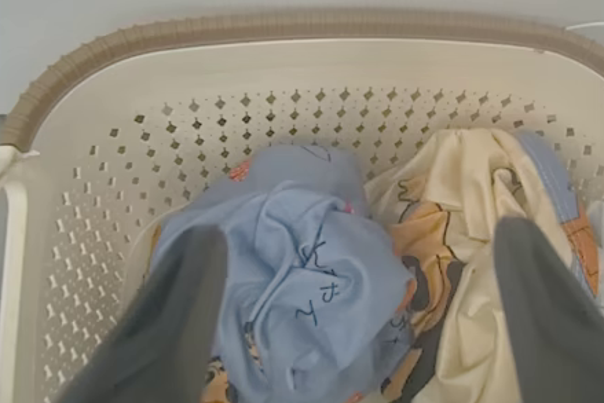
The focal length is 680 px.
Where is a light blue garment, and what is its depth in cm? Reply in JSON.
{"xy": [310, 350], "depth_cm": 27.1}
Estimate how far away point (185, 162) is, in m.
0.353
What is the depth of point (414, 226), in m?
0.331
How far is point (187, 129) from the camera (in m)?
0.333
